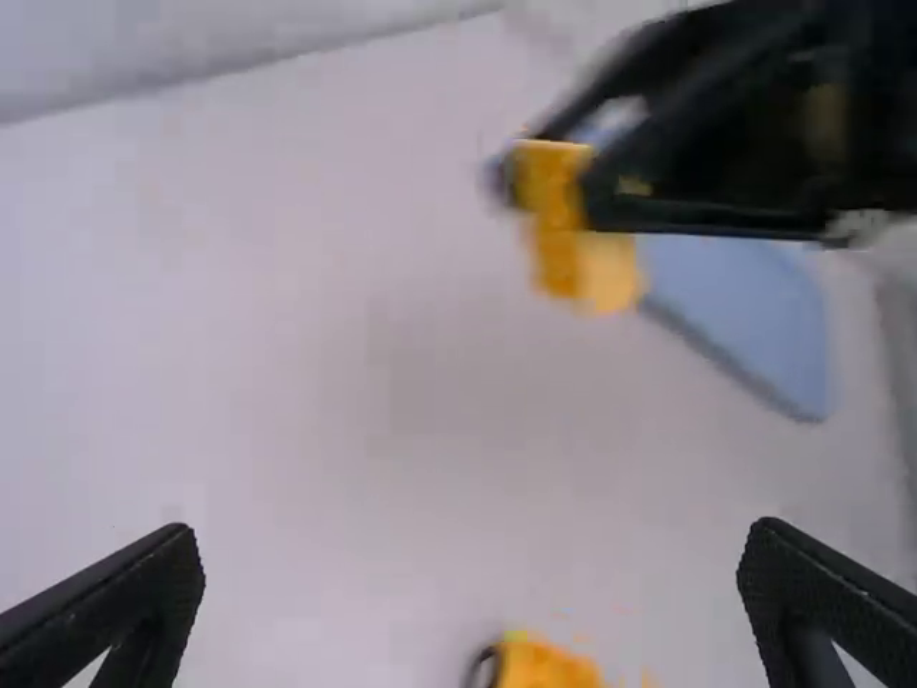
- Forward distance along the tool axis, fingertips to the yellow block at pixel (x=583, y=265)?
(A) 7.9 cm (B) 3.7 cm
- (A) 7.9 cm
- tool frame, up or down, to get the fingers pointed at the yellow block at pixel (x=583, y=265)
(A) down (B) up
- (B) up
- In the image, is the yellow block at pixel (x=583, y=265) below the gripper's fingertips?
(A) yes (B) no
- (B) no
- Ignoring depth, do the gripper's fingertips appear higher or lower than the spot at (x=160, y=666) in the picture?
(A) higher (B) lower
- (A) higher
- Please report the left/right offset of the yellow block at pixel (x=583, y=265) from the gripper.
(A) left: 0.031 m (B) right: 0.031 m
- (B) right: 0.031 m
